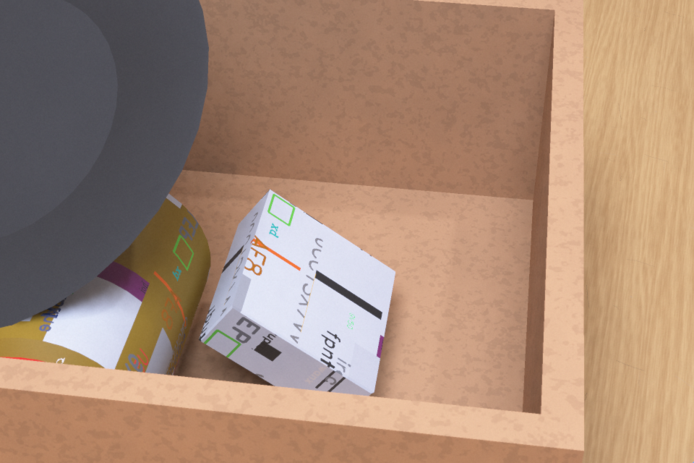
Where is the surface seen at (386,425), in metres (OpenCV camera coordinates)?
(0.013, 0.062, 0.405)

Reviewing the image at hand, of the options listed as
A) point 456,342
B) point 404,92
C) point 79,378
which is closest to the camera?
point 79,378

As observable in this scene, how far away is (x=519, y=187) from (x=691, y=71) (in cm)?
18.7

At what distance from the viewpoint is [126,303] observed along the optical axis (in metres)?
0.512

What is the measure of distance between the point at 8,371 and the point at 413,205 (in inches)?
12.23

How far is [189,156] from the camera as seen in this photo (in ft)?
2.324

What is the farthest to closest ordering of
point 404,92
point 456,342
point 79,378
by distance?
1. point 404,92
2. point 456,342
3. point 79,378

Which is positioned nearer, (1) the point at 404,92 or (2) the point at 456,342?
(2) the point at 456,342

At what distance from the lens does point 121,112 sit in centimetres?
52.3

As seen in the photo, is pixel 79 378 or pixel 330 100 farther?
pixel 330 100

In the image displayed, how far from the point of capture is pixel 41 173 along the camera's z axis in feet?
1.721

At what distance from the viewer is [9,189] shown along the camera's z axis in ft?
1.725

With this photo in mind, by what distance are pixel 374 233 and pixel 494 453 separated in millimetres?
278

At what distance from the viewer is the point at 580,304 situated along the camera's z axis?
1.479 ft

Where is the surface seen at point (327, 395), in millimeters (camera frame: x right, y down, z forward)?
(-7, 54, 416)

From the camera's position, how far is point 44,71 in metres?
0.543

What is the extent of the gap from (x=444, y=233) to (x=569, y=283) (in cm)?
21.3

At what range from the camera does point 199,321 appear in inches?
24.25

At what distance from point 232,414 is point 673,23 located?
54.9cm

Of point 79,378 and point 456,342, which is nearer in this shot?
point 79,378

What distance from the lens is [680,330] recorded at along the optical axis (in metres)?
0.616

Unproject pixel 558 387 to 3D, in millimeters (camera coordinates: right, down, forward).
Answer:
(70, 52, 418)

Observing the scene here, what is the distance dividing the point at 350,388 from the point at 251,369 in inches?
1.72
